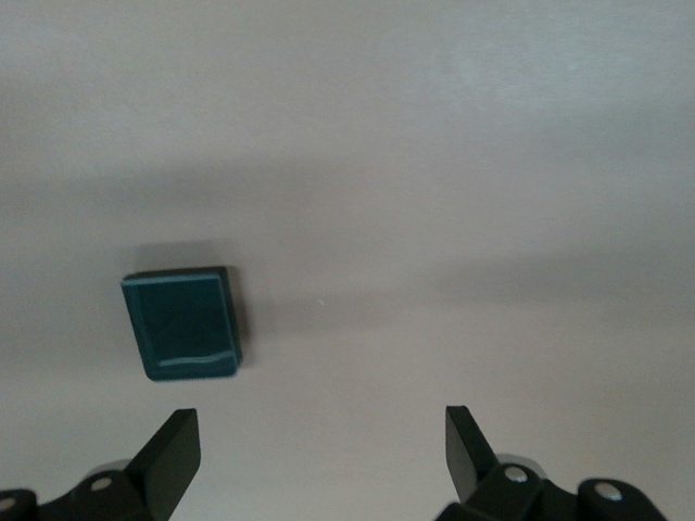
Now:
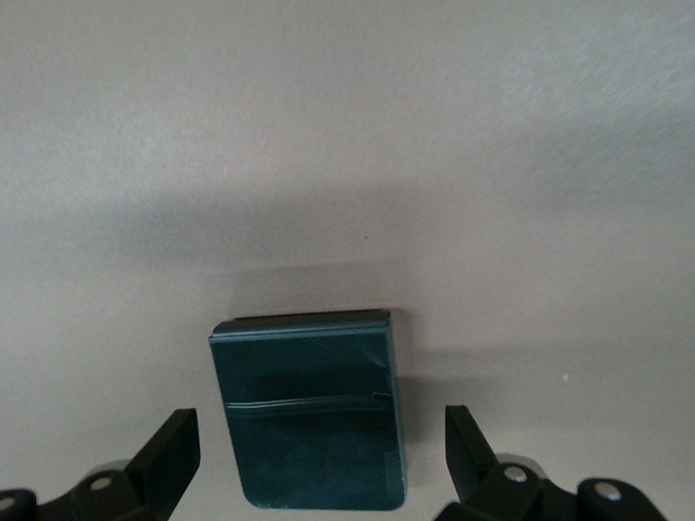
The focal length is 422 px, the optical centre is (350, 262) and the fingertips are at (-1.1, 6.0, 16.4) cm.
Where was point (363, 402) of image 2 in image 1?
[209, 317]
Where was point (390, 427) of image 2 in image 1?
[225, 331]
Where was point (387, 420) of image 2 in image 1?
[222, 327]
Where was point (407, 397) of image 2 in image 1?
[240, 315]
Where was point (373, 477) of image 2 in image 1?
[217, 359]
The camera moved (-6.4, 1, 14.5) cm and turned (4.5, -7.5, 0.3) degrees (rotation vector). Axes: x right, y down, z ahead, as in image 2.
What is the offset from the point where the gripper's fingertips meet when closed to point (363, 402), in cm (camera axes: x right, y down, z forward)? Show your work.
In image 1: (209, 317)
Lens distortion: small
With the camera's turn undone = (209, 317) rotated by (-4.5, 7.5, -0.3) degrees = (267, 349)
Disparity in x = 267 - 363 = -96 px
Pixels from centre = 267 - 350 = -83 px
Depth = (focal length * move right - pixels from centre * move ahead) / disparity = (422 * (-6.4) - (-83) * 14.5) / (-96) = (-2700.8 - (-1203.5)) / (-96) = -1497.3 / (-96) = 15.6 cm
Right of the camera = (x - centre x) * depth / focal length = (363 - 350) * 15.6 / 422 = 0.5 cm
Down from the camera = (y - centre y) * depth / focal length = (402 - 262) * 15.6 / 422 = 5.2 cm
Offset = (right, down, depth) - fingertips = (0.5, 5.2, 15.6) - (-1.1, 6.0, 16.4) = (1.6, -0.8, -0.8) cm
Would closing now pinch that exact spot? yes
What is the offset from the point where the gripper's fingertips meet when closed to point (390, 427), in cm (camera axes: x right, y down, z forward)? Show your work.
In image 1: (225, 331)
Lens distortion: small
With the camera's turn undone = (225, 331) rotated by (-4.5, 7.5, -0.3) degrees = (282, 364)
Disparity in x = 282 - 390 = -108 px
Pixels from centre = 282 - 350 = -68 px
Depth = (focal length * move right - pixels from centre * move ahead) / disparity = (422 * (-6.4) - (-68) * 14.5) / (-108) = (-2700.8 - (-986)) / (-108) = -1714.8 / (-108) = 15.9 cm
Right of the camera = (x - centre x) * depth / focal length = (390 - 350) * 15.9 / 422 = 1.5 cm
Down from the camera = (y - centre y) * depth / focal length = (427 - 262) * 15.9 / 422 = 6.2 cm
Offset = (right, down, depth) - fingertips = (1.5, 6.2, 15.9) - (-1.1, 6.0, 16.4) = (2.6, 0.2, -0.5) cm
Would closing now pinch that exact spot? maybe
